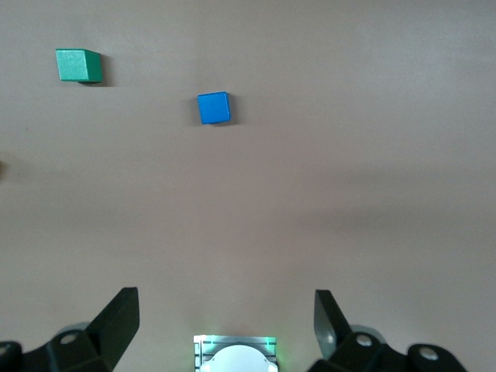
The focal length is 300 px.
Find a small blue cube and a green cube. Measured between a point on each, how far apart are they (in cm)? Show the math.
Small blue cube: pixel (212, 104), depth: about 51.4 cm
Green cube: pixel (80, 65), depth: about 49.1 cm
Difference in the image plane: about 22.5 cm
Depth difference = 51.4 - 49.1 = 2.3 cm
Straight-line distance = sqrt(difference in the image plane^2 + depth difference^2) = sqrt(22.5^2 + 2.3^2) = 22.6 cm
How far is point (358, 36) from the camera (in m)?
0.527
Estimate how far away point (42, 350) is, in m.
0.104
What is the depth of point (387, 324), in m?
0.702
